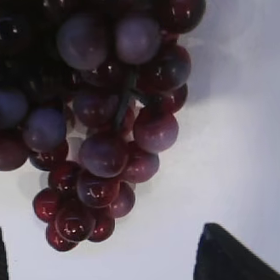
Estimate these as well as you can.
<question>Depth reading at the grape seen at <60, 88>? (Unit: centimeters) Leave out the unit.</question>
<answer>16.8</answer>
<question>Depth reading at the point at <2, 189>? (Unit: centimeters) Leave out the unit.</question>
<answer>22.0</answer>
<question>Depth reading at the point at <267, 120>? (Unit: centimeters) Leave out the unit.</question>
<answer>19.4</answer>
<question>Depth reading at the point at <205, 79>? (Unit: centimeters) Leave out the unit.</question>
<answer>19.1</answer>
<question>Depth reading at the point at <140, 35>? (Unit: centimeters) Leave out the unit.</question>
<answer>14.3</answer>
<question>Depth reading at the point at <271, 244>? (Unit: centimeters) Leave out the unit.</question>
<answer>21.4</answer>
<question>Estimate the distance between the camera and the point at <238, 233>. (Unit: centimeters) Leave out the unit.</question>
<answer>21.3</answer>
<question>Give me the direct distance from the grape seen at <60, 88> to the point at <140, 35>. (Unit: centimeters) Leave out the unit.</question>
<answer>4.4</answer>
